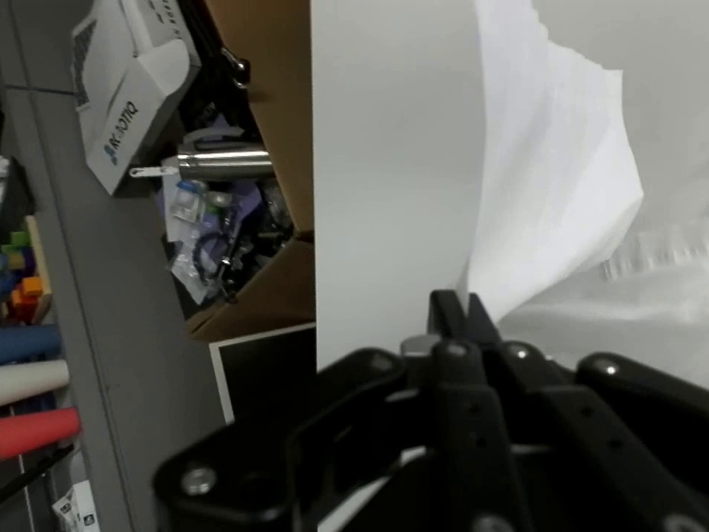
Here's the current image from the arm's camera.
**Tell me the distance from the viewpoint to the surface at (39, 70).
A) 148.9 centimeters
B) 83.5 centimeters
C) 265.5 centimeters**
A

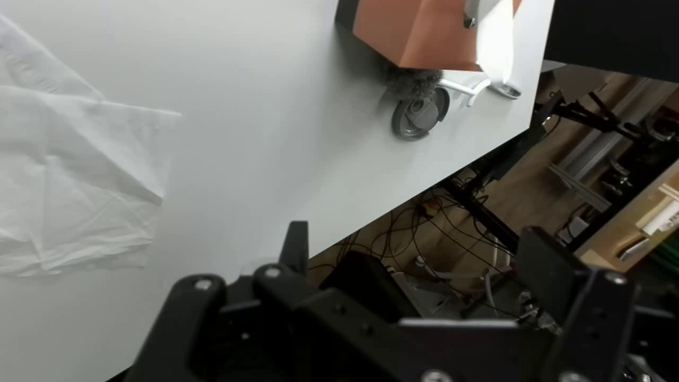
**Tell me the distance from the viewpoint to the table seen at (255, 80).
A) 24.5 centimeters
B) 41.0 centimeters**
B

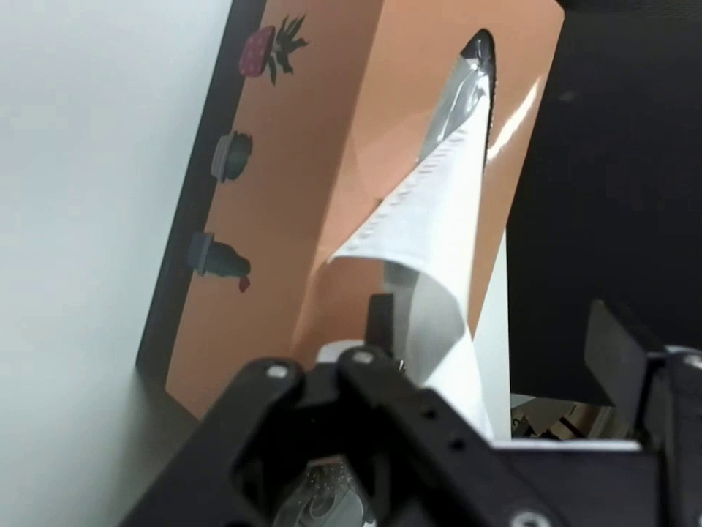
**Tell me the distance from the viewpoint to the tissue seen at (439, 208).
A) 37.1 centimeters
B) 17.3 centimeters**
B

